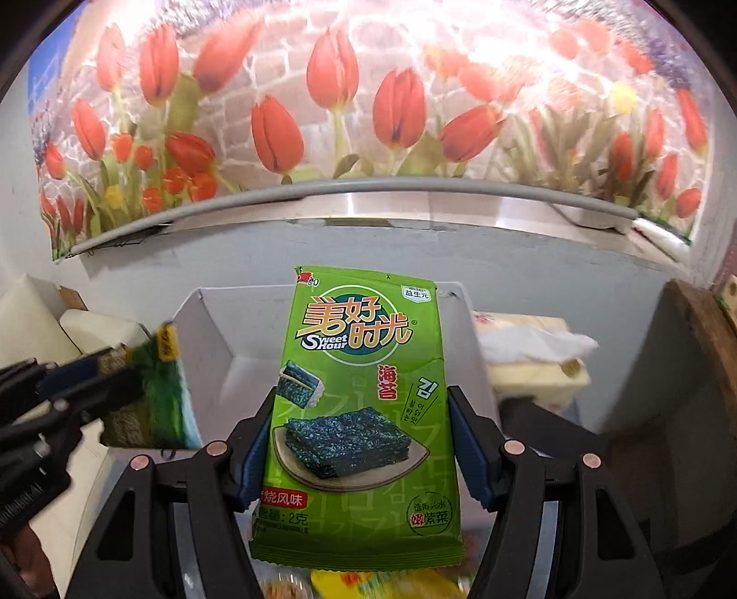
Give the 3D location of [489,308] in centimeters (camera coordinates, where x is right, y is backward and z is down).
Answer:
(19.1, -40.2, -1.4)

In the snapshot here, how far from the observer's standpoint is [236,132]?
26.5 cm

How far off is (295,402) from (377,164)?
289mm

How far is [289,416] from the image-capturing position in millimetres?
96

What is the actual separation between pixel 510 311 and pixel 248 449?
1.376ft

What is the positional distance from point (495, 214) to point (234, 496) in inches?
16.47

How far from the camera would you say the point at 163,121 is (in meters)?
0.239

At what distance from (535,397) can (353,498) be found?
0.220 metres

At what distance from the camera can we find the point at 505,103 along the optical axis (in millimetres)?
218

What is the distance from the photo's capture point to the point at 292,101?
0.240 m

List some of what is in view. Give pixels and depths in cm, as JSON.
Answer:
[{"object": "grey rail", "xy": [359, 185], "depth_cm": 31.0}, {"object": "Sweet Hour seaweed packet", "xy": [364, 406], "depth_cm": 10.2}]

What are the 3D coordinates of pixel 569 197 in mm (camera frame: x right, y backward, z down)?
(276, -281, -162)

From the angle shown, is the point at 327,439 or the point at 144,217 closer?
the point at 327,439

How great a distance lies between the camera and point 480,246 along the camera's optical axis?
343 mm

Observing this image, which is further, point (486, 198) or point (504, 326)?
point (486, 198)

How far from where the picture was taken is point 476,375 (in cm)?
19.7

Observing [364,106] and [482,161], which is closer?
[364,106]

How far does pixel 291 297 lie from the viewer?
0.915 ft
